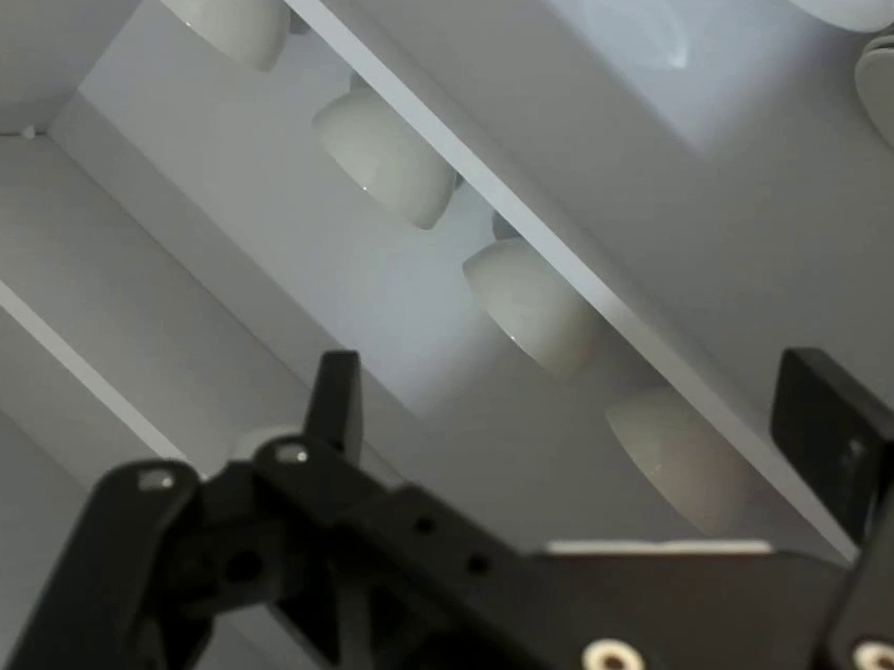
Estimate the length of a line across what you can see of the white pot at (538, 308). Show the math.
Actual size ≈ 12.4 cm
Edge pixels: (480, 251), (587, 358)
Size in the image = √((587 − 480)² + (358 − 251)²) = 151 px
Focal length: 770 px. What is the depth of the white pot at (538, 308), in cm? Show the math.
Distance from the camera = focal length × actual size / size in the image = 770 × 12.4 / 151 = 63.2 cm
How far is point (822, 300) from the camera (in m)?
0.708
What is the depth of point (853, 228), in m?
0.687
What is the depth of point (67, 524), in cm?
82.9
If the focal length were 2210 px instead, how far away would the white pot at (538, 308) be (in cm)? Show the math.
Distance from the camera = focal length × actual size / size in the image = 2210 × 12.4 / 151 = 181.5 cm
